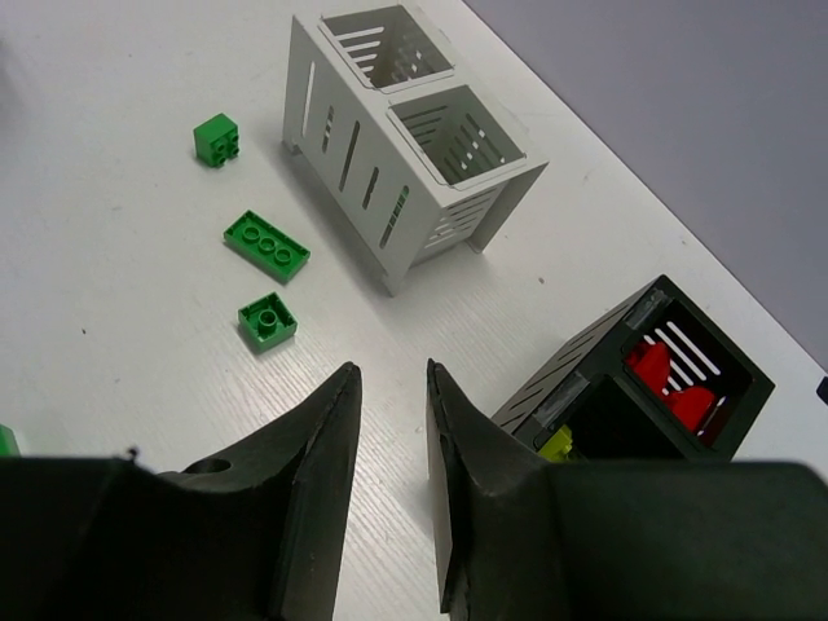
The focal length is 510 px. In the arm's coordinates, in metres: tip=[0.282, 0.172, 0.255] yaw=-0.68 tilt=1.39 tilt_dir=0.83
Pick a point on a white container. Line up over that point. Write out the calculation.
White container: at (427, 164)
Going straight down, the gripper lands at: (308, 496)
Error right in the picture ≈ 0.045 m
Error up in the picture ≈ 0.193 m
Picture right, in the arm's axes = (cos(yaw), sin(yaw)) = (cos(-0.68), sin(-0.68)) = (0.778, -0.629)
Picture up, in the arm's axes = (-sin(yaw), cos(yaw)) = (0.629, 0.778)
Move = error right × picture right + error up × picture up = 0.045 × (0.778, -0.629) + 0.193 × (0.629, 0.778) = (0.156, 0.122) m
Target = tip + move = (0.282, 0.172) + (0.156, 0.122) = (0.438, 0.294) m
Distance to move = √(0.156² + 0.122²) = 0.198 m
Already lined up (within 0.02 m)? 0.198 ≥ 0.02, so no
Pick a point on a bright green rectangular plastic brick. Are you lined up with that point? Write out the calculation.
Bright green rectangular plastic brick: at (268, 324)
Going straight down, the gripper lands at: (308, 496)
Error right in the picture ≈ -0.044 m
Error up in the picture ≈ 0.116 m
Picture right, in the arm's axes = (cos(yaw), sin(yaw)) = (cos(-0.68), sin(-0.68)) = (0.778, -0.629)
Picture up, in the arm's axes = (-sin(yaw), cos(yaw)) = (0.629, 0.778)
Move = error right × picture right + error up × picture up = -0.044 × (0.778, -0.629) + 0.116 × (0.629, 0.778) = (0.039, 0.118) m
Target = tip + move = (0.282, 0.172) + (0.039, 0.118) = (0.321, 0.290) m
Distance to move = √(0.039² + 0.118²) = 0.124 m
Lined up (within 0.02 m)? 0.124 ≥ 0.02, so no
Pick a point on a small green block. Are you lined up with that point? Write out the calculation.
Small green block: at (256, 239)
Going straight down, the gripper lands at: (308, 496)
Error right in the picture ≈ -0.064 m
Error up in the picture ≈ 0.195 m
Picture right, in the arm's axes = (cos(yaw), sin(yaw)) = (cos(-0.68), sin(-0.68)) = (0.778, -0.629)
Picture up, in the arm's axes = (-sin(yaw), cos(yaw)) = (0.629, 0.778)
Move = error right × picture right + error up × picture up = -0.064 × (0.778, -0.629) + 0.195 × (0.629, 0.778) = (0.073, 0.192) m
Target = tip + move = (0.282, 0.172) + (0.073, 0.192) = (0.355, 0.364) m
Distance to move = √(0.073² + 0.192²) = 0.205 m
Lined up (within 0.02 m)? 0.205 ≥ 0.02, so no
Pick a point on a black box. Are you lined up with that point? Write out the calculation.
Black box: at (588, 391)
Going straight down, the gripper lands at: (308, 496)
Error right in the picture ≈ 0.145 m
Error up in the picture ≈ 0.047 m
Picture right, in the arm's axes = (cos(yaw), sin(yaw)) = (cos(-0.68), sin(-0.68)) = (0.778, -0.629)
Picture up, in the arm's axes = (-sin(yaw), cos(yaw)) = (0.629, 0.778)
Move = error right × picture right + error up × picture up = 0.145 × (0.778, -0.629) + 0.047 × (0.629, 0.778) = (0.142, -0.055) m
Target = tip + move = (0.282, 0.172) + (0.142, -0.055) = (0.424, 0.117) m
Distance to move = √(0.142² + (-0.055)²) = 0.152 m
Lined up (within 0.02 m)? 0.152 ≥ 0.02, so no
